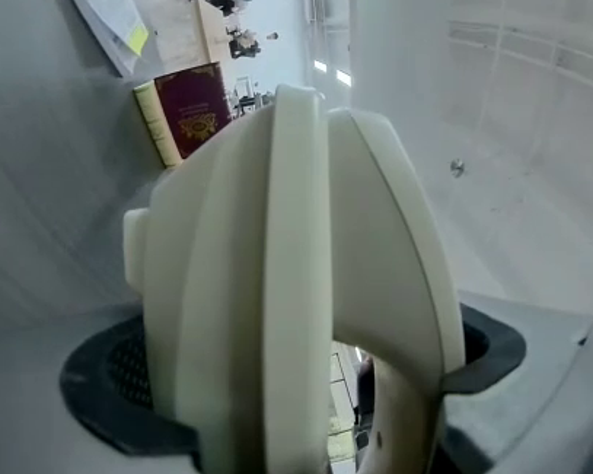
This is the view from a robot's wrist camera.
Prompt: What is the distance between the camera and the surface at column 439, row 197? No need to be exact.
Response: approx. 322 centimetres

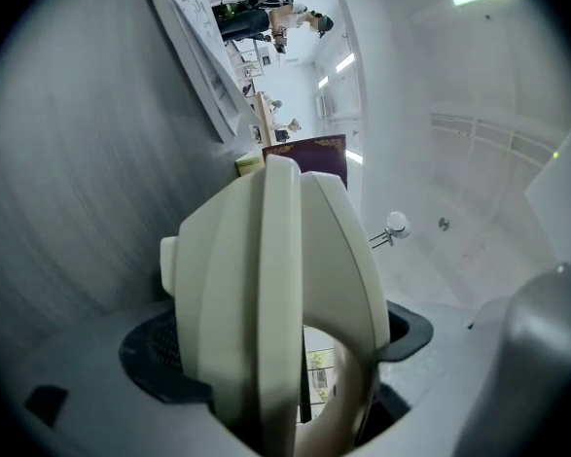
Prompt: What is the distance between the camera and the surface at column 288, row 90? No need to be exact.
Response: approx. 404 centimetres

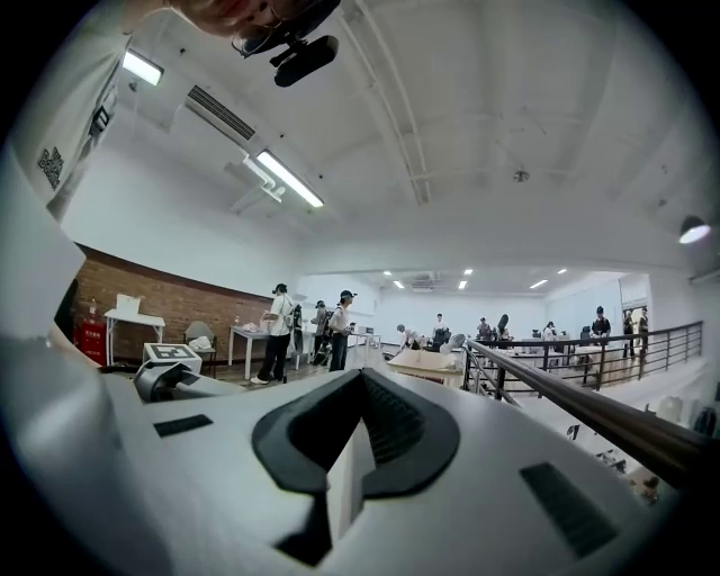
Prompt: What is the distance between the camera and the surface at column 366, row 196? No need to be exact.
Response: approx. 305 centimetres

